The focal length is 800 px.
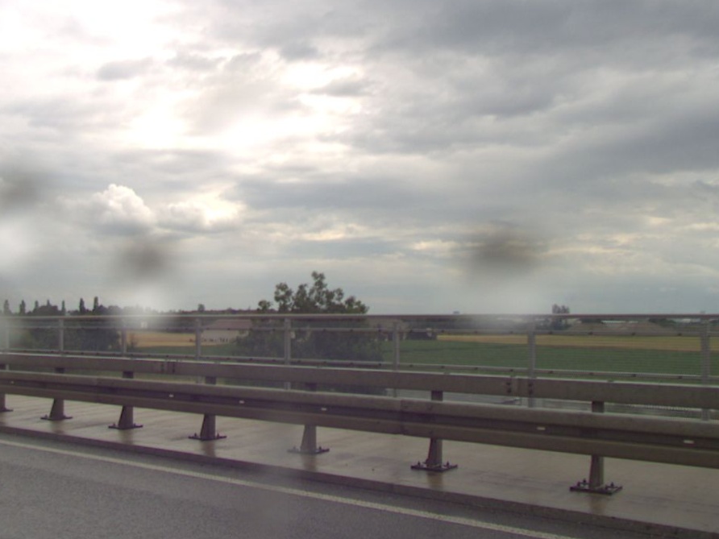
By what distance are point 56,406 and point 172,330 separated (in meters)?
2.49

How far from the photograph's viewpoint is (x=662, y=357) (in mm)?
9554

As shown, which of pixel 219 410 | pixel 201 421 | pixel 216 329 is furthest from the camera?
pixel 216 329

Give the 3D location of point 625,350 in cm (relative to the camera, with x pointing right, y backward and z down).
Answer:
(291, -971, 90)

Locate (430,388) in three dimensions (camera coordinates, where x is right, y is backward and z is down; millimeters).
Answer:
(592, -7162, 1006)

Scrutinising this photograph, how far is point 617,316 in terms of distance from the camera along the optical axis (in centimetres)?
967

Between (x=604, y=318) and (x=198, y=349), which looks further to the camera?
(x=198, y=349)

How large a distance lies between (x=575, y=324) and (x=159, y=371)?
15.9ft

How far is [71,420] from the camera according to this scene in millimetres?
9919

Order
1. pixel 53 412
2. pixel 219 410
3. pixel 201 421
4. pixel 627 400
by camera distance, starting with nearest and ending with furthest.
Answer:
pixel 627 400
pixel 219 410
pixel 201 421
pixel 53 412

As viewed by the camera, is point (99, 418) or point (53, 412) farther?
point (53, 412)

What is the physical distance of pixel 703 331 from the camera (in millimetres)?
9293

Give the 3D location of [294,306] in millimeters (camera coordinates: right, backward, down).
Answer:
(-3655, -45117, 1994)

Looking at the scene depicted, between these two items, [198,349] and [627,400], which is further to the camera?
[198,349]

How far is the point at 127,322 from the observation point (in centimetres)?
1391

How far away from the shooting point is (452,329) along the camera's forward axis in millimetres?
10712

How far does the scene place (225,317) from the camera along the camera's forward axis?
12.6 meters

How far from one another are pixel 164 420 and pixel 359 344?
35.2 metres

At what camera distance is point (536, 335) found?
1015 cm

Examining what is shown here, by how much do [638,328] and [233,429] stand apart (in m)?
4.72

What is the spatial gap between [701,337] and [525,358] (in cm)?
184

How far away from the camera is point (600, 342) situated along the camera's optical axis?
9.80 meters

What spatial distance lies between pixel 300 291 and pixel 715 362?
38.3 meters
